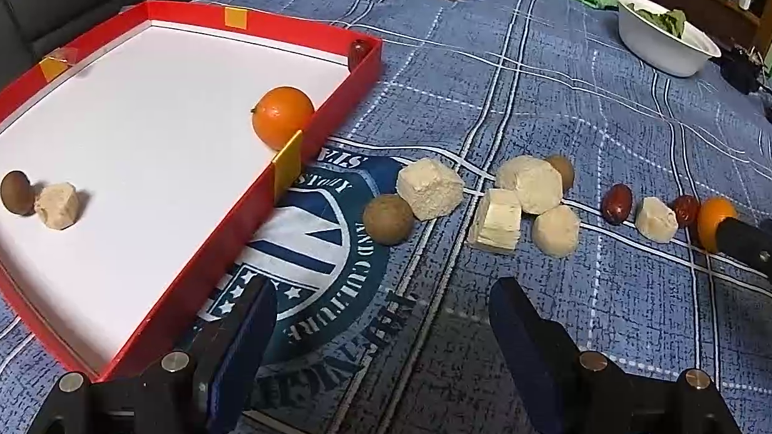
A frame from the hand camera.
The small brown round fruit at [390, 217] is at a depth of 16.1 centimetres.
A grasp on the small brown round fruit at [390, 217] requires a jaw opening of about 2.1 centimetres.
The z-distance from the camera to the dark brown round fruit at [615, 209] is 17.7 centimetres.
